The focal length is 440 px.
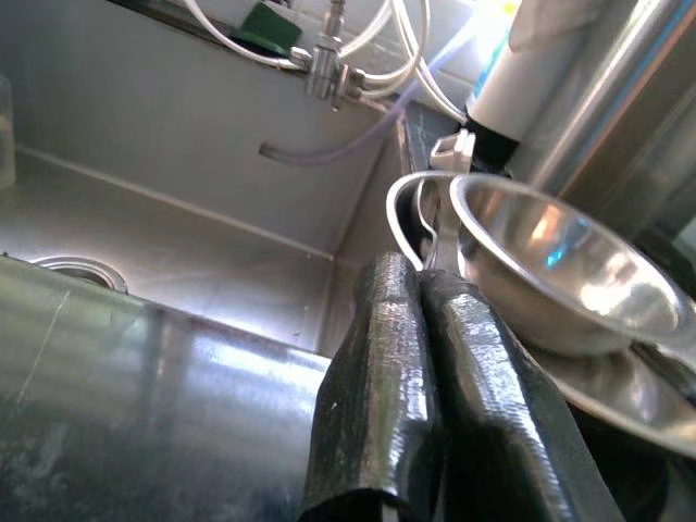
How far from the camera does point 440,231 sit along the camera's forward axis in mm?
194

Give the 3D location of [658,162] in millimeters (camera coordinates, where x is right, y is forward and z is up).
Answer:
(235, 334, 69)

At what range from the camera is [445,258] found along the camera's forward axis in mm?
178

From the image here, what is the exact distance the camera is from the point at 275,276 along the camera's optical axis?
0.563 m

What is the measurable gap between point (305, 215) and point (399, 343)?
54.9 cm

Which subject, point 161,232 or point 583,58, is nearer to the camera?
point 583,58

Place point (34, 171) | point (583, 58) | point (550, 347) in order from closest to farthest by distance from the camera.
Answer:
1. point (550, 347)
2. point (583, 58)
3. point (34, 171)

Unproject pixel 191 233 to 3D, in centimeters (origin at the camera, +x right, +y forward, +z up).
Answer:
(-20.6, 57.3, 2.6)

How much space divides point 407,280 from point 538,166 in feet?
1.068

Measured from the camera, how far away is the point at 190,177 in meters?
0.584

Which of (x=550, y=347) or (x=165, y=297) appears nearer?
(x=550, y=347)

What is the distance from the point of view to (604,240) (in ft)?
0.761

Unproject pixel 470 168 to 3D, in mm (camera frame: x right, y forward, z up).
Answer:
(113, 411, 79)

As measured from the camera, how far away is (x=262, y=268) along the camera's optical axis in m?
0.569

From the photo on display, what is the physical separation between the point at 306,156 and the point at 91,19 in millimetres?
277

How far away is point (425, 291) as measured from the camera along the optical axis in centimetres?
8.1

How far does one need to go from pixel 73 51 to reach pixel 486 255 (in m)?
0.548

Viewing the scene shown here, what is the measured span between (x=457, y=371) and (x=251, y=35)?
522mm

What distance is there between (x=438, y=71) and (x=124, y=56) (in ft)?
1.202

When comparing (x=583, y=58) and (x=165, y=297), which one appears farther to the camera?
(x=165, y=297)

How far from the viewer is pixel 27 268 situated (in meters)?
0.126

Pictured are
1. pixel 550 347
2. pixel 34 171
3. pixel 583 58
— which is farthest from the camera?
pixel 34 171

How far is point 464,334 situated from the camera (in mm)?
67
